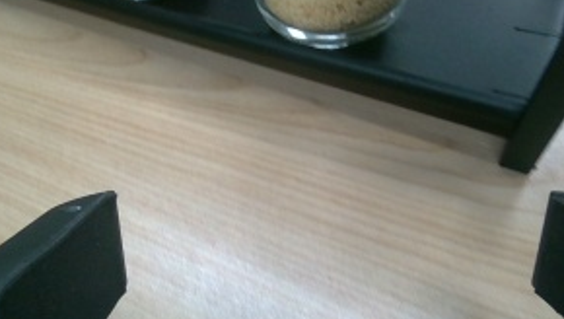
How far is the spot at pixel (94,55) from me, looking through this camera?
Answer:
approximately 19.5 centimetres
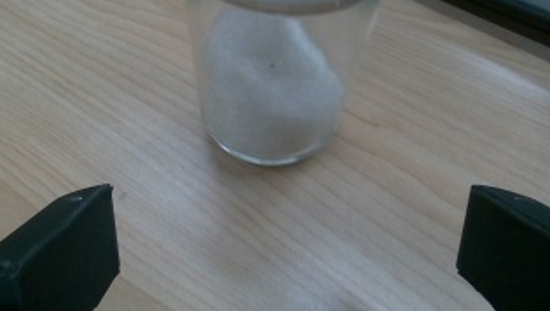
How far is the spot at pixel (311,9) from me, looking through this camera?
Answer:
approximately 10.5 centimetres
